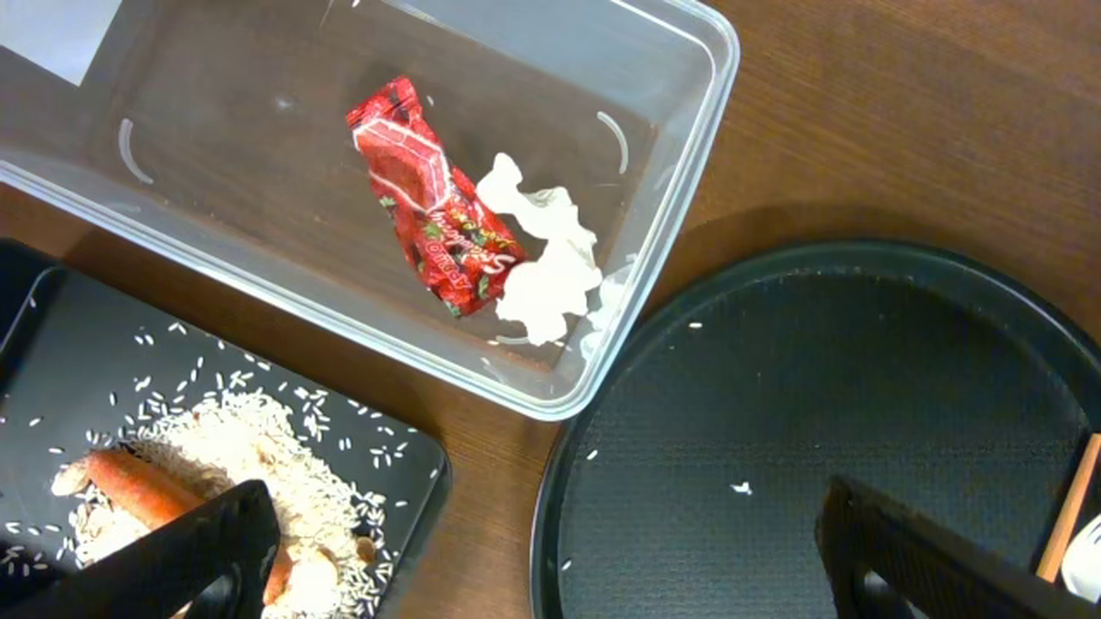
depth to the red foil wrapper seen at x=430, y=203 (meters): 0.311
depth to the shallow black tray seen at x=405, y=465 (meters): 0.313
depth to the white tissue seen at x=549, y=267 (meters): 0.291
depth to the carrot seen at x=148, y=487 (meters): 0.290
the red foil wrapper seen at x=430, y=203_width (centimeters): 4.6
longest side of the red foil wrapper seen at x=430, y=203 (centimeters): 13.1
